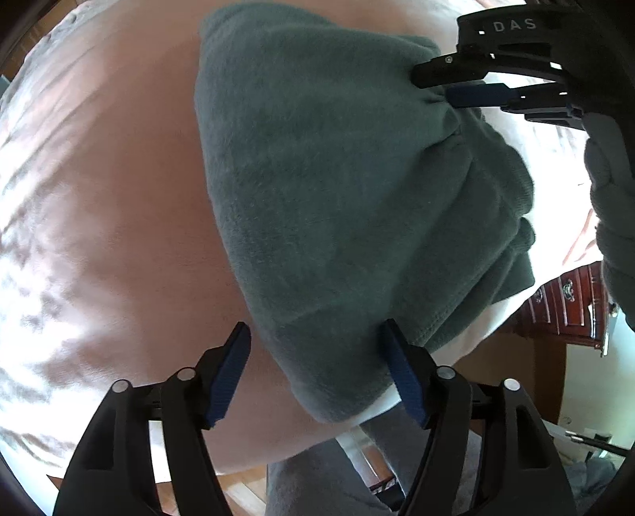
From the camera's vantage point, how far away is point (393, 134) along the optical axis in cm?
13.2

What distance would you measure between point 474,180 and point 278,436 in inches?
10.42

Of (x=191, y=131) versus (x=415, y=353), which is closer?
(x=415, y=353)

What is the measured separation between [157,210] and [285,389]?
0.158 metres

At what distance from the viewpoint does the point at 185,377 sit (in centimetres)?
7.3

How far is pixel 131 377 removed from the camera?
143mm

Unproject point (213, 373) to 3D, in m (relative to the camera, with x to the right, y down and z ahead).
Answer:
(-0.037, 0.041, 0.079)

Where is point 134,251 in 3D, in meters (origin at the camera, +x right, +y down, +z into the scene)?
(-0.124, -0.008, 0.136)

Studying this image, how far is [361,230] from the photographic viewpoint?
0.433ft

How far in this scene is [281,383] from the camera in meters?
0.167

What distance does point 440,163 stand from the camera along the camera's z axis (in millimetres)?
146

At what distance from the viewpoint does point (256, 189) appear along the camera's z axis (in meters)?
0.105

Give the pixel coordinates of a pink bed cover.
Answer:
(99, 179)

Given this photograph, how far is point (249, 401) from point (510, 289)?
0.809 feet

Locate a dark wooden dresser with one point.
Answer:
(572, 302)

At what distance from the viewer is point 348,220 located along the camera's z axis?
127mm

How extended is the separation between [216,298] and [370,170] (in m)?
0.124

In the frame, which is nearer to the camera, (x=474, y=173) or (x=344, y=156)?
(x=344, y=156)

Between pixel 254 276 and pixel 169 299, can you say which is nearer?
pixel 254 276
